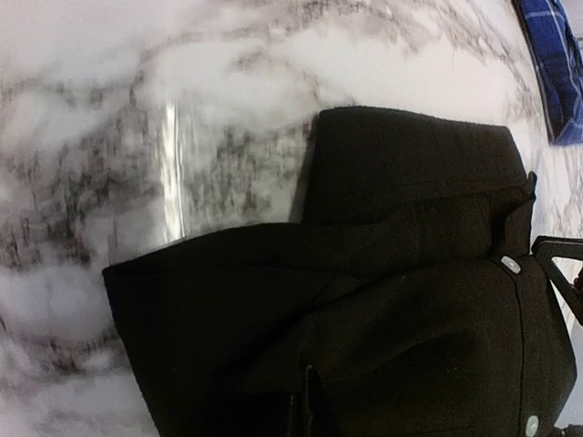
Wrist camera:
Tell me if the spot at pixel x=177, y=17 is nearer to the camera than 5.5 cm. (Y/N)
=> N
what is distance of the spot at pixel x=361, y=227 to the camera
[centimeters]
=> 10.2
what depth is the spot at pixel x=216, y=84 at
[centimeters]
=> 8.2
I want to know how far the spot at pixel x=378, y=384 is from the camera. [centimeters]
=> 9.8
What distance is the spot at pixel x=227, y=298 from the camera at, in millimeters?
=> 83
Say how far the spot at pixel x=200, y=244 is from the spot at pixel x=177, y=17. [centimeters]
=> 7.0
